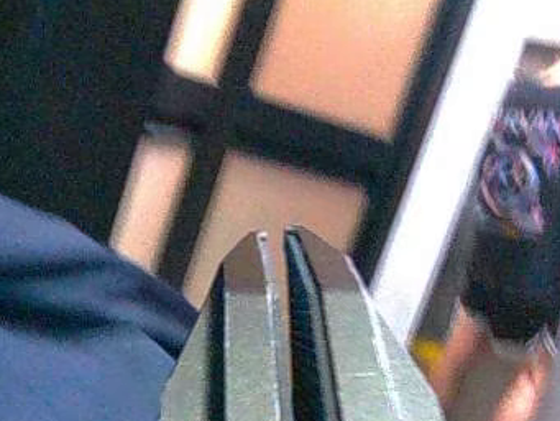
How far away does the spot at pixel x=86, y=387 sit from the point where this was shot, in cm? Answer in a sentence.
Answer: From the viewpoint of this photo, the spot at pixel x=86, y=387 is 18.8 centimeters away.
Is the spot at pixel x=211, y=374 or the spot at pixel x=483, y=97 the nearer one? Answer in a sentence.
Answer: Of the spot at pixel x=483, y=97 and the spot at pixel x=211, y=374, the one nearer the lens is the spot at pixel x=211, y=374.
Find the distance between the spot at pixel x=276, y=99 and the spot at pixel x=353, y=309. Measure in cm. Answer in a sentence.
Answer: The real-world distance between the spot at pixel x=276, y=99 and the spot at pixel x=353, y=309 is approximately 86.2 centimeters.
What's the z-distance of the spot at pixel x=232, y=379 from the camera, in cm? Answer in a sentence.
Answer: Seen from the camera, the spot at pixel x=232, y=379 lies at a depth of 7.4 centimeters.
